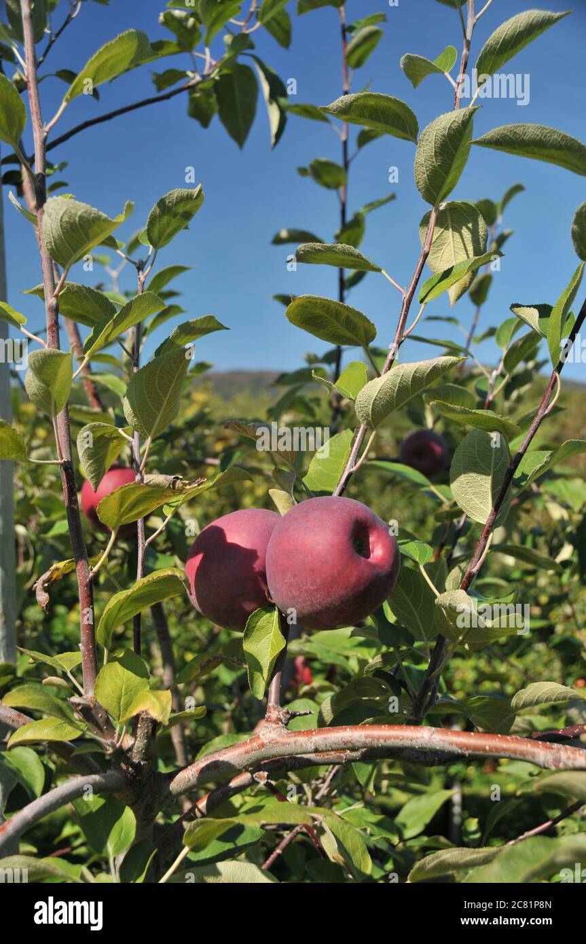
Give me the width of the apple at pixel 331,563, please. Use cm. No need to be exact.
8 centimeters
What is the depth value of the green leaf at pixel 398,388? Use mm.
617 millimeters
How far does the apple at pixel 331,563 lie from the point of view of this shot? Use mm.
604 millimeters
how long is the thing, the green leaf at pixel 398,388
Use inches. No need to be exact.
3 inches
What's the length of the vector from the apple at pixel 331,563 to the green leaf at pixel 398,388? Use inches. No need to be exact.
4 inches
